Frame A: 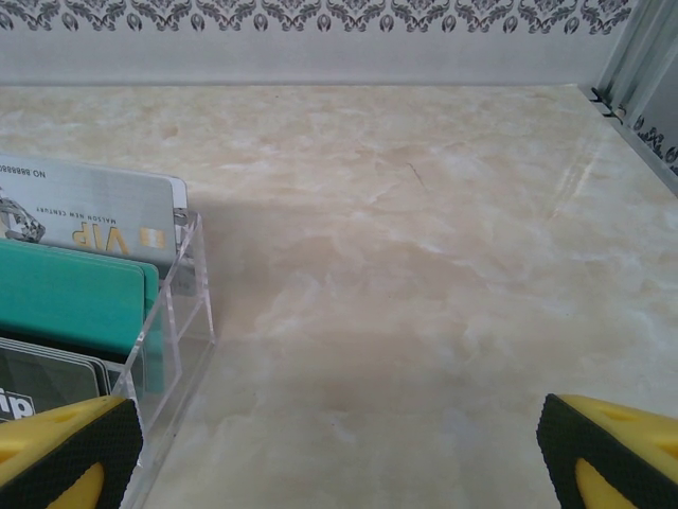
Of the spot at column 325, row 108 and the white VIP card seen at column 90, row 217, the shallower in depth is the white VIP card seen at column 90, row 217.
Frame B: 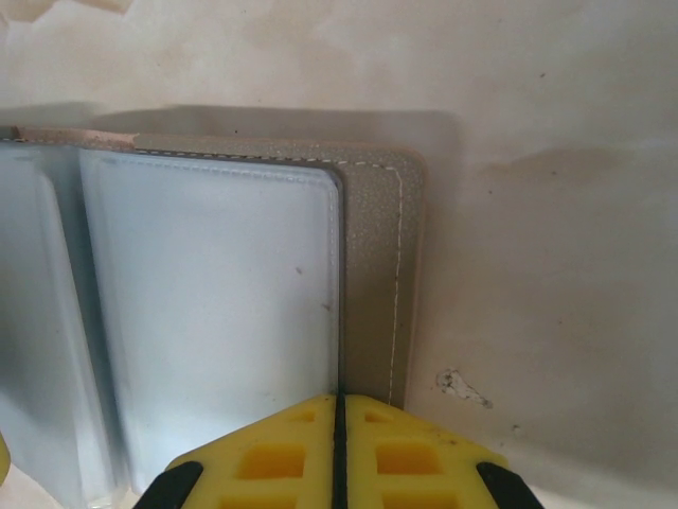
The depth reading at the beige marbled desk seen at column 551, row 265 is 73 millimetres.
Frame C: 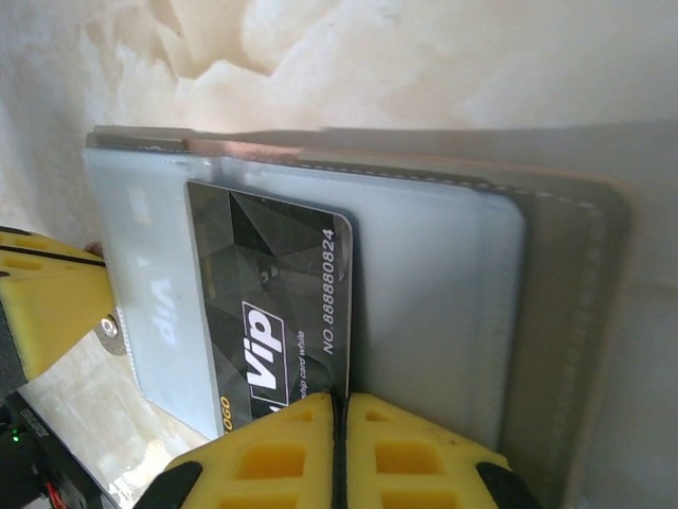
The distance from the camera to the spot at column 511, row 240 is 64 millimetres.
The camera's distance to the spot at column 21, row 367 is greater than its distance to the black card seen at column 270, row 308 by 28 millimetres.
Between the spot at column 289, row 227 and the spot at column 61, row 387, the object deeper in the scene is the spot at column 61, row 387.
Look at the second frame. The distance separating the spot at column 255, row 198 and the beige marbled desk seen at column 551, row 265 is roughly 56 millimetres.
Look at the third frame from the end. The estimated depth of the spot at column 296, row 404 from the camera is 184 millimetres.
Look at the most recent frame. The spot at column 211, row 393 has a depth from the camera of 128 millimetres.
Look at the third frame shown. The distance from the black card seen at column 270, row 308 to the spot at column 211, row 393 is 48 millimetres.
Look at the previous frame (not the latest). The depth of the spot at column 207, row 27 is 81 millimetres.
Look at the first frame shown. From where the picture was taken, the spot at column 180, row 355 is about 173 millimetres away.
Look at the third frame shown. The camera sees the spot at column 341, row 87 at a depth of 79 millimetres.
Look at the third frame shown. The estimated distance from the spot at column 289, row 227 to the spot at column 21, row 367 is 103 millimetres.
